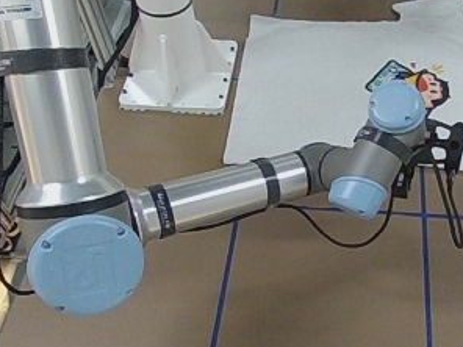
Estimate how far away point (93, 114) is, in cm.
62.2
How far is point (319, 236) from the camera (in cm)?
119.7
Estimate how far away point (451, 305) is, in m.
1.115
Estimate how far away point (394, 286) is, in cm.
113.6
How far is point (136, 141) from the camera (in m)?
1.357
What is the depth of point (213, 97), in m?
1.415
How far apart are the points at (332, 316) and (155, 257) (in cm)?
38.2
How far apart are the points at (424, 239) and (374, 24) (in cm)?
71.9
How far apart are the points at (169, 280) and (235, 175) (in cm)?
38.9
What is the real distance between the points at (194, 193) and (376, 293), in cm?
45.9
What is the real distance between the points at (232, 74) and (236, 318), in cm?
67.7
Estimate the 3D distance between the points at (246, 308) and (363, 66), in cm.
74.3
